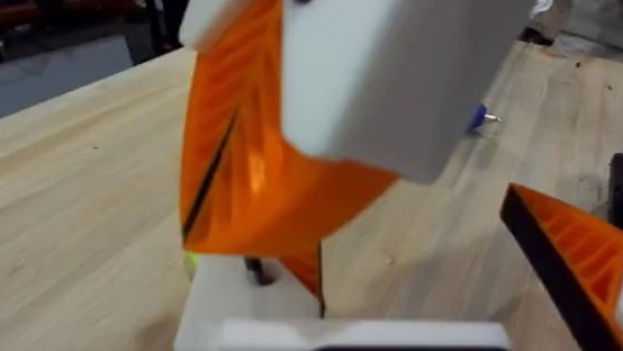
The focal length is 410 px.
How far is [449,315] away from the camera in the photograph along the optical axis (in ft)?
1.097

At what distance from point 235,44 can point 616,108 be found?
72.2cm

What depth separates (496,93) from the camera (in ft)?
2.181

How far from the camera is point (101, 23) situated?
146.9 cm

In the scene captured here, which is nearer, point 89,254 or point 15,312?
point 15,312

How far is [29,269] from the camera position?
0.354 metres

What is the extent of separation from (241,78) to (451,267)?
308mm

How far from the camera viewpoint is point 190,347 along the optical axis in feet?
0.364

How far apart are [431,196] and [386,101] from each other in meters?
0.399

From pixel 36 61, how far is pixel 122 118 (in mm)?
1078

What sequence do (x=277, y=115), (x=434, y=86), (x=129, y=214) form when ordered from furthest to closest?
(x=129, y=214)
(x=277, y=115)
(x=434, y=86)

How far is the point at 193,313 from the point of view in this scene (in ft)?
0.380

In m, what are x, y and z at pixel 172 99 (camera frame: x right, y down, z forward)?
(-0.205, -0.112, 0.608)

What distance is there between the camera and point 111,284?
1.134 feet

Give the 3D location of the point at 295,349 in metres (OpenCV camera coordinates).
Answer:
(-0.004, 0.042, 0.098)

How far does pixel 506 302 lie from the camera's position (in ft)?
1.132

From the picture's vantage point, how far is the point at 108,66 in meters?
1.522

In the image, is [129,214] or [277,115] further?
[129,214]

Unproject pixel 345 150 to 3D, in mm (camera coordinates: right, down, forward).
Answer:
(6, -5, 75)

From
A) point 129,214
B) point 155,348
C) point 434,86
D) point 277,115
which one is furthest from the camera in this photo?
point 129,214

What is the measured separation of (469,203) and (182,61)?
532 mm

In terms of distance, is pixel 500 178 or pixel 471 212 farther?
pixel 500 178

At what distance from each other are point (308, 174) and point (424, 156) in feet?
0.081
